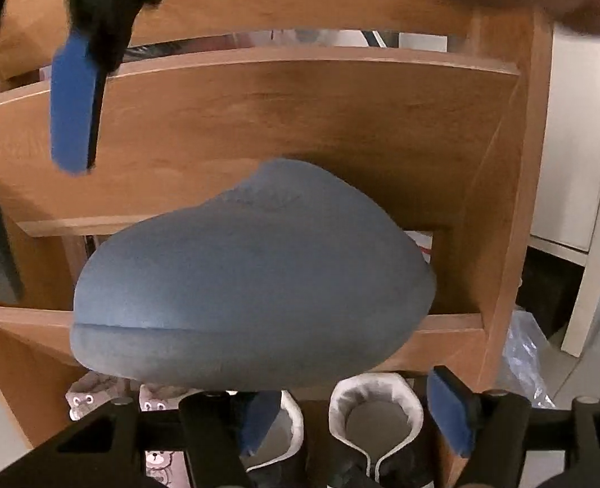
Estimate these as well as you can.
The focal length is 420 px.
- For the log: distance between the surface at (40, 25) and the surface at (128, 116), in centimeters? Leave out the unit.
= 12.6
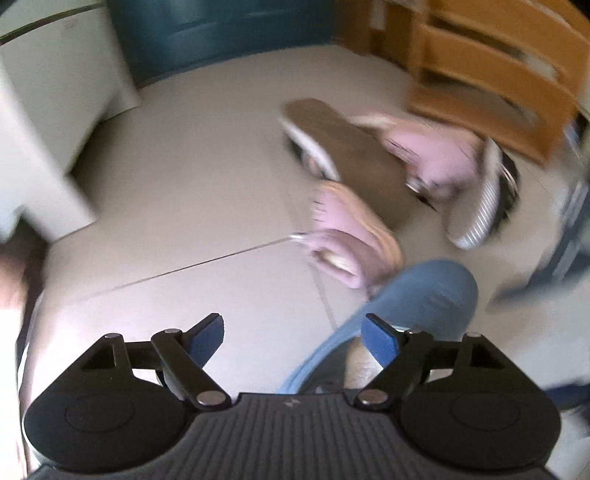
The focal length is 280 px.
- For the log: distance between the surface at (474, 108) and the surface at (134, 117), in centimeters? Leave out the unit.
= 103.6
